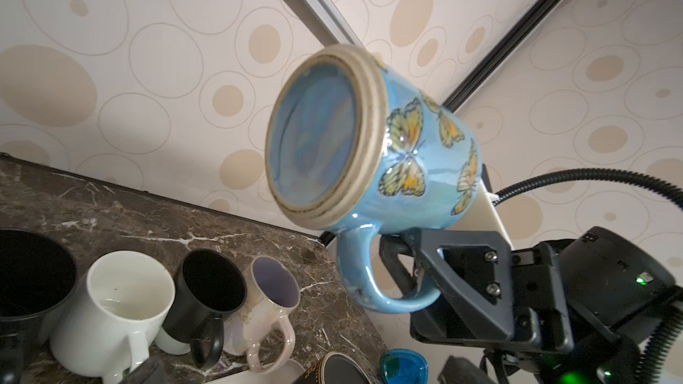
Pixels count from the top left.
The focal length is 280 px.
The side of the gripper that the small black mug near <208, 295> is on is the left.
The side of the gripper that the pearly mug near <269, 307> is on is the left.
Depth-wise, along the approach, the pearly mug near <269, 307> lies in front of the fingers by 0.21 m.
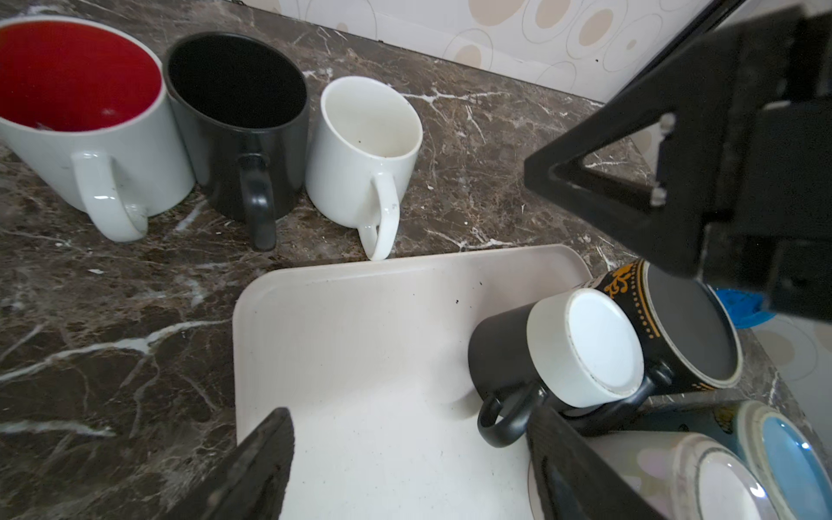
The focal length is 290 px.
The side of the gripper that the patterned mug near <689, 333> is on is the right.
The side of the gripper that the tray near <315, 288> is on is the left.
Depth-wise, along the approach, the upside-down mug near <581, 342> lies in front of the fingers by 0.08 m.
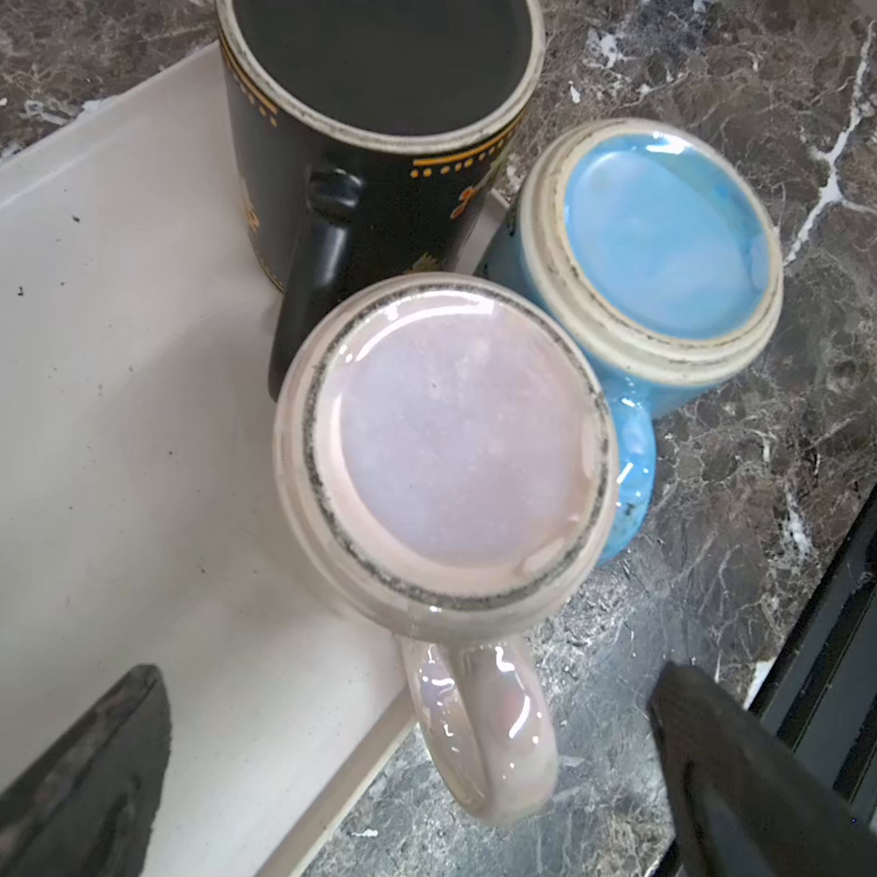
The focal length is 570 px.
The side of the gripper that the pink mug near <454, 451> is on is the right.
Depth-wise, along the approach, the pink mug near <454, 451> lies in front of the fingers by 0.05 m.
